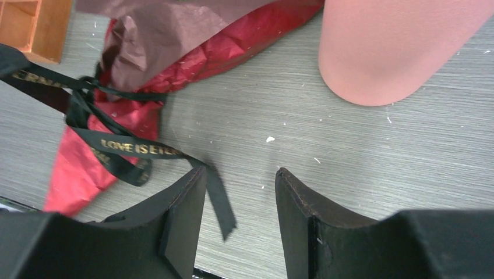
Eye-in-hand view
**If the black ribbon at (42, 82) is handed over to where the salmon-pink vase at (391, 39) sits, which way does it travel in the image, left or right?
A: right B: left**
A

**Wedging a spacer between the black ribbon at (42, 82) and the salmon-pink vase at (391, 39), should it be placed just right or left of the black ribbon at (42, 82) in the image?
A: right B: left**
A

